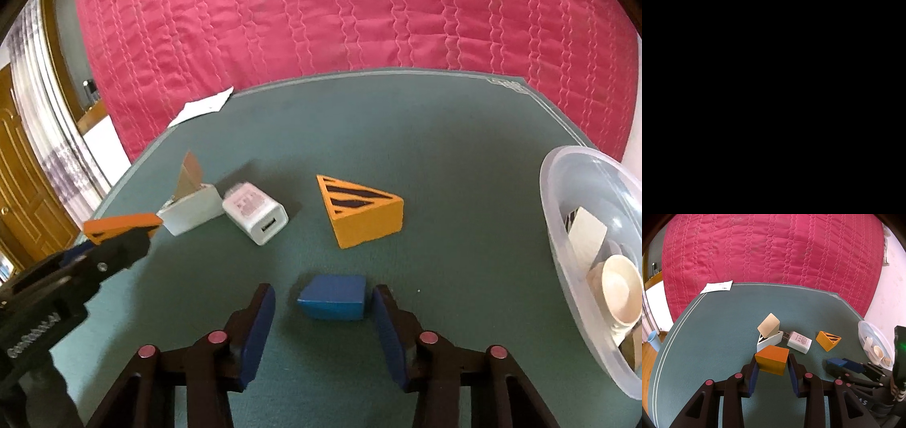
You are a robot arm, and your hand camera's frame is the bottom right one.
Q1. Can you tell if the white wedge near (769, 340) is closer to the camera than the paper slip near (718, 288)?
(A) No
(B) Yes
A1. (B) Yes

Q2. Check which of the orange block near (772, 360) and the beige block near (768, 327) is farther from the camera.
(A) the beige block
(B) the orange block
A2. (A) the beige block

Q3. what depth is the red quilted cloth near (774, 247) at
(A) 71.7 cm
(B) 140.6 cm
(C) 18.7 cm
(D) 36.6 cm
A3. (D) 36.6 cm

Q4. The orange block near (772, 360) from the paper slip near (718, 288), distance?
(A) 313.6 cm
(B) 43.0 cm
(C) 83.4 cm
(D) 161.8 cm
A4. (B) 43.0 cm

